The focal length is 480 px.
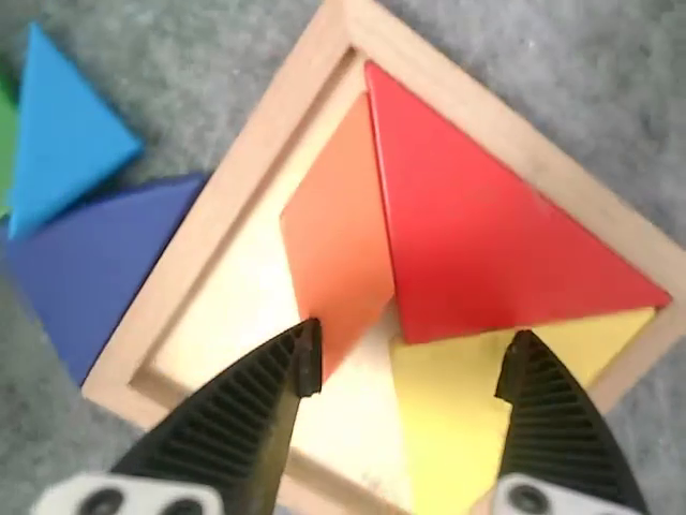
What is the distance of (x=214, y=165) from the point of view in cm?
12.6

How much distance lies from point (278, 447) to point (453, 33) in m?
0.102

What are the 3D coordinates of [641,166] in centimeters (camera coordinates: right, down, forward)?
(7.4, -2.4, 12.6)

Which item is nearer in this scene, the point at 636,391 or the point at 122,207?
the point at 122,207

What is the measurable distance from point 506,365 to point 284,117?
0.079m

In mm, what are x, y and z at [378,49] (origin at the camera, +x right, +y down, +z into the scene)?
(6, -48, 111)

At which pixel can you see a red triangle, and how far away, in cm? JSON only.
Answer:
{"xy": [482, 236], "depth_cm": 12.3}

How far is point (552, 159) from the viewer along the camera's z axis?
0.117 meters

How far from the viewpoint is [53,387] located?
143 mm

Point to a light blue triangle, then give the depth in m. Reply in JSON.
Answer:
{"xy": [64, 134], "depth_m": 0.111}

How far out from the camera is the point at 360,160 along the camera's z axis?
0.119 m

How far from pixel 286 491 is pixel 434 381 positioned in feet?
0.189

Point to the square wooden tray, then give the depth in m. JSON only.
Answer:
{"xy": [268, 118], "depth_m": 0.115}

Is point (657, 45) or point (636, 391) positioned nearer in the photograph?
point (657, 45)

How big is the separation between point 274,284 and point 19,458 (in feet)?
0.330

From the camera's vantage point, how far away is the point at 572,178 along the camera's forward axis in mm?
118

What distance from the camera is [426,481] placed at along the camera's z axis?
14.8 cm

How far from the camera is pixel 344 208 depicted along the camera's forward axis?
123 millimetres

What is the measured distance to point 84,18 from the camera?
11.6 centimetres

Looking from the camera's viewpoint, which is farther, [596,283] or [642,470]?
[642,470]
